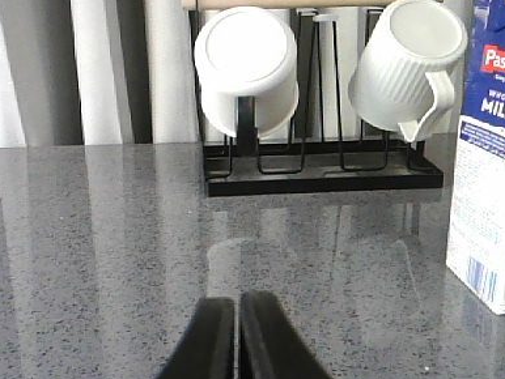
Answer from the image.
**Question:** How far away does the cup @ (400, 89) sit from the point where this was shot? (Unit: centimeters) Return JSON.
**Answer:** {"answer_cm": 54.9}

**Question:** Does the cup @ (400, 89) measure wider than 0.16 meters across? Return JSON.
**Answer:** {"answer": false}

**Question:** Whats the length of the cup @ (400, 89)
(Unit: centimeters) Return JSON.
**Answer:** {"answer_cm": 11.7}

